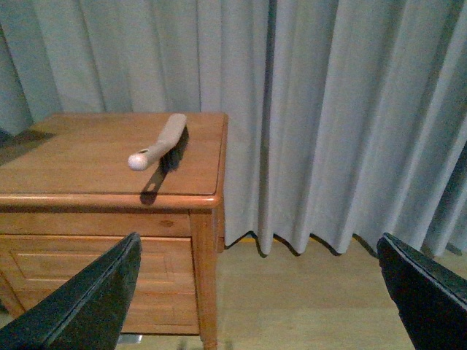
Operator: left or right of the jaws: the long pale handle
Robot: left
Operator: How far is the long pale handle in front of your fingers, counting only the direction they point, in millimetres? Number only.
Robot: 247
